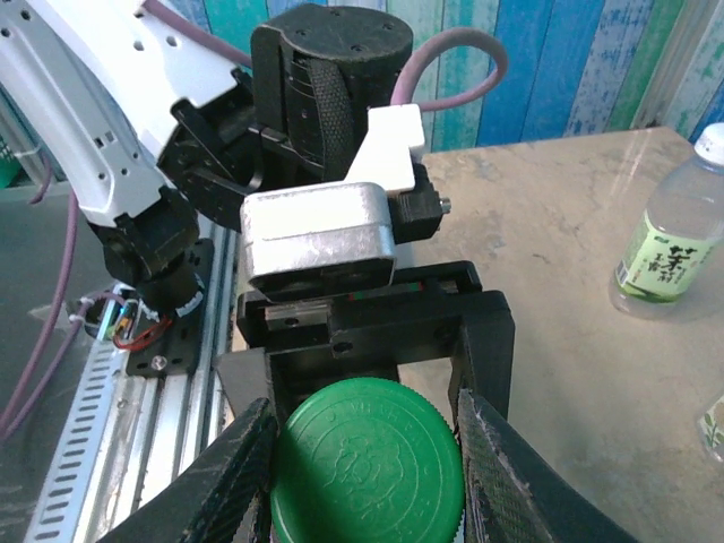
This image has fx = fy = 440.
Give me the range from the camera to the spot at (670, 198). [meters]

Approximately 0.380 meters.

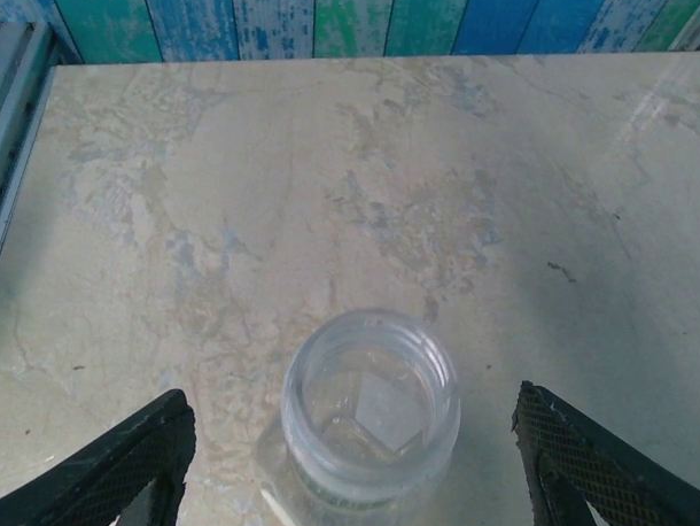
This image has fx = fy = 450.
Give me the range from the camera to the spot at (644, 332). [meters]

Approximately 0.290 meters.

